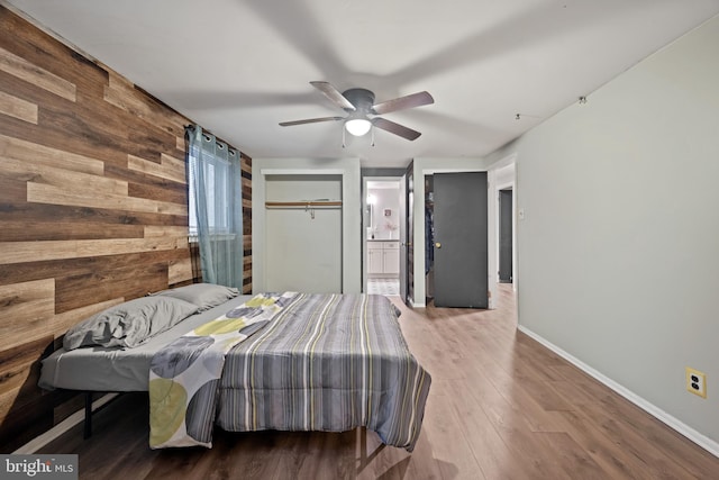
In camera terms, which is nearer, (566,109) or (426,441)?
(426,441)

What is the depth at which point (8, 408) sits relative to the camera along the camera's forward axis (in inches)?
56.9

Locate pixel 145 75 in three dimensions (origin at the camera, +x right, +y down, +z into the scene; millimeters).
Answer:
(-1571, -1204, 2115)

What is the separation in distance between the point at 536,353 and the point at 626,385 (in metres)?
0.79

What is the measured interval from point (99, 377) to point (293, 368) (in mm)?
1039

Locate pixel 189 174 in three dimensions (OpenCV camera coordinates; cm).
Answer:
(-166, -64, 282)

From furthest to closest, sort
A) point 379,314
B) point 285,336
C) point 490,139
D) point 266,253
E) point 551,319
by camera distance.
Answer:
point 266,253, point 490,139, point 551,319, point 379,314, point 285,336

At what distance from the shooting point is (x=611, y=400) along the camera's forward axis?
2039mm

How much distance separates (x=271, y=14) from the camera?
1.54 meters

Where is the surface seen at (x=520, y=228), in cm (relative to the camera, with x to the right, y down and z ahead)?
(195, -14, 348)

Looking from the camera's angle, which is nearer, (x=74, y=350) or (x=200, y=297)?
(x=74, y=350)

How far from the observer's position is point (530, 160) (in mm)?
3244

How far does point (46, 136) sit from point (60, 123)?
126 millimetres

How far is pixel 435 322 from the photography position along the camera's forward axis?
152 inches

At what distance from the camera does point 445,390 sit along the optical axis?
2189mm

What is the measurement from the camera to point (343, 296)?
2.91 metres

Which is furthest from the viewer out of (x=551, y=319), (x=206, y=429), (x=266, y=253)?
(x=266, y=253)

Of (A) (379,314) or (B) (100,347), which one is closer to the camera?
(B) (100,347)

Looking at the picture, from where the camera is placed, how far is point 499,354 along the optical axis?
2828 mm

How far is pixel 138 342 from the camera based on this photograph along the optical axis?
5.47 ft

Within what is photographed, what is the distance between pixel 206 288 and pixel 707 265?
3483 mm

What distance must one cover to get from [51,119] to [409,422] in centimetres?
258

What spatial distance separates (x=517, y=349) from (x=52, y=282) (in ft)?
12.2
